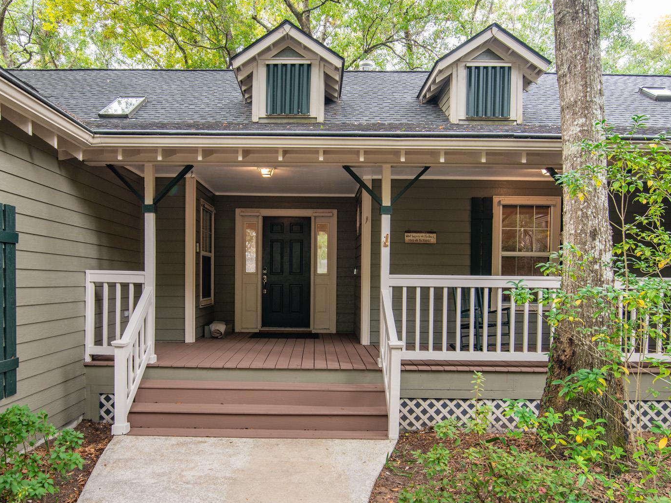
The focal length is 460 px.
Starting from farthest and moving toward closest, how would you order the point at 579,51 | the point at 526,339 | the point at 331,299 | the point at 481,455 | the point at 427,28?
the point at 427,28, the point at 331,299, the point at 526,339, the point at 579,51, the point at 481,455

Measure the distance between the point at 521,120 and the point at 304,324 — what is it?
4.28m

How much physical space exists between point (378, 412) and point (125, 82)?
6328mm

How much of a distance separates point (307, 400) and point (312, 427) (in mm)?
287

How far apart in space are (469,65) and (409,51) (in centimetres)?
963

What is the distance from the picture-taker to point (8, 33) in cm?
1466

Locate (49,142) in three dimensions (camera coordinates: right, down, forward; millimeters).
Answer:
(-2511, -946, 4029)

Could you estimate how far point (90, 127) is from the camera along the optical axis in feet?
15.2

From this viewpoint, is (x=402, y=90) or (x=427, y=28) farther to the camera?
(x=427, y=28)

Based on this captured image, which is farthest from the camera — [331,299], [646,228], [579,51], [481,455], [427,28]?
[427,28]

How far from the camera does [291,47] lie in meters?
6.19

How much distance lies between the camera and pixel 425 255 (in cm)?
625

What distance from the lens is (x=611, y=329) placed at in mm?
3291

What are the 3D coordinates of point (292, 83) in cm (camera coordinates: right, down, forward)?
(-57, -216, 616)

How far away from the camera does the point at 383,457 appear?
367 cm

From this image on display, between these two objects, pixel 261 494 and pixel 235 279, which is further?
pixel 235 279

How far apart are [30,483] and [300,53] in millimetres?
5493

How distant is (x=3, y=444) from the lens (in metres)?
2.92

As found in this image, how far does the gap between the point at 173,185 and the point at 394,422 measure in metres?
3.21

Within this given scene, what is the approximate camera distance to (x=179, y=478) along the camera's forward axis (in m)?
3.24

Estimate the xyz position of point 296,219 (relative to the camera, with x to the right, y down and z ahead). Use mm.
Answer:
(-638, -490, 7423)

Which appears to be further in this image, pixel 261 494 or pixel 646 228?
pixel 646 228

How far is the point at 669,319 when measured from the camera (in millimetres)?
2931
